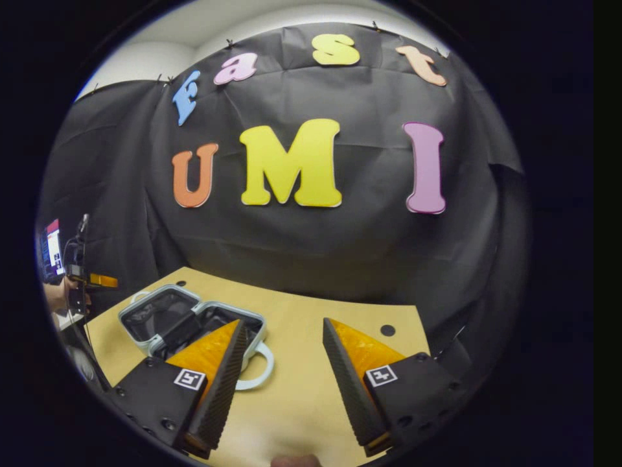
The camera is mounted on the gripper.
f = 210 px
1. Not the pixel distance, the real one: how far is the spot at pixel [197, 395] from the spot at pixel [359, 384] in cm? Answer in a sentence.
Going straight from the spot at pixel [197, 395] to the spot at pixel [359, 384] covers 6.8 centimetres.
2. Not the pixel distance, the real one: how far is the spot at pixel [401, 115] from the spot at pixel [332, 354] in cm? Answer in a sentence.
Going straight from the spot at pixel [401, 115] to the spot at pixel [332, 354] covers 76.7 centimetres.
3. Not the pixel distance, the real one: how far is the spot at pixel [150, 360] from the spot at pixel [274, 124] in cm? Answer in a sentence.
Going straight from the spot at pixel [150, 360] to the spot at pixel [274, 124] covers 80.3 centimetres.
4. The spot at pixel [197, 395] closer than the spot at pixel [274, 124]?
Yes.
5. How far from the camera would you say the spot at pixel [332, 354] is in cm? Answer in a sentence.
The spot at pixel [332, 354] lies at roughly 11.5 centimetres from the camera.
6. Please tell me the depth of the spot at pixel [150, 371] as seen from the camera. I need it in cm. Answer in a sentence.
Judging by eye, the spot at pixel [150, 371] is 5.2 centimetres from the camera.
